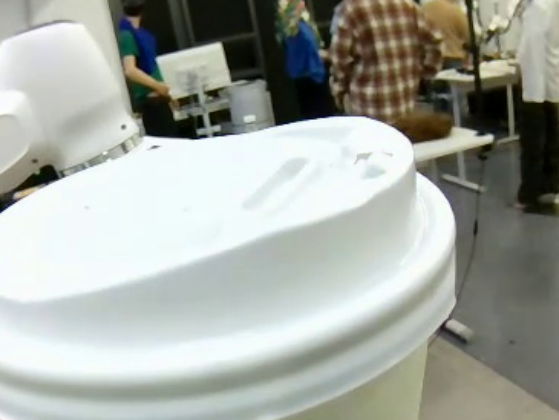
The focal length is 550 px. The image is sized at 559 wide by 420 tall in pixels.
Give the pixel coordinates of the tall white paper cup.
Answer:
(222,402)

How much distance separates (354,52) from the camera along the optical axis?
8.052ft

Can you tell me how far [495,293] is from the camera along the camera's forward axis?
9.004 ft

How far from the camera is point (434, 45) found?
2.60m

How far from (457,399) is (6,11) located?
559.6 cm

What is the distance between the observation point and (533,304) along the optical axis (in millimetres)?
2576

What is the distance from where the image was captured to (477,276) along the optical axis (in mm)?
2944

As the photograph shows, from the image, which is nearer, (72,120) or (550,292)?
(72,120)

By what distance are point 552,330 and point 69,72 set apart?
97.46 inches

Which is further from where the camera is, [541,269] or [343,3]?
[541,269]

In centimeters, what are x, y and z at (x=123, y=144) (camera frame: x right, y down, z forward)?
(-13.5, -5.9, 47.4)

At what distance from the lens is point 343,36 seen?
8.028 ft

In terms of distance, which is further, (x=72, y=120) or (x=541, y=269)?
(x=541, y=269)

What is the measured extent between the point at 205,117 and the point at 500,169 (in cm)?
260.7

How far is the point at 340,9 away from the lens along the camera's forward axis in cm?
247.5

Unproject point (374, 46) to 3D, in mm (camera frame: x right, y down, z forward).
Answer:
(429, -724, 2396)

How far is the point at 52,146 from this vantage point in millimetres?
440

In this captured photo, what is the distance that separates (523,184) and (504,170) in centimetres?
82.9
